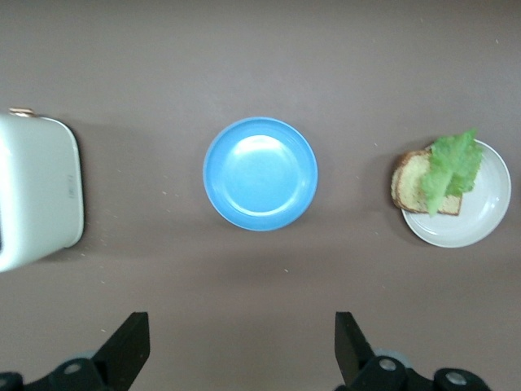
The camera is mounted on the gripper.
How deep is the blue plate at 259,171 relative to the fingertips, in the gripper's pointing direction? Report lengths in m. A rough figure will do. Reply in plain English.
The blue plate at 259,171 lies ahead of the gripper tips, along the gripper axis, by 0.41 m.
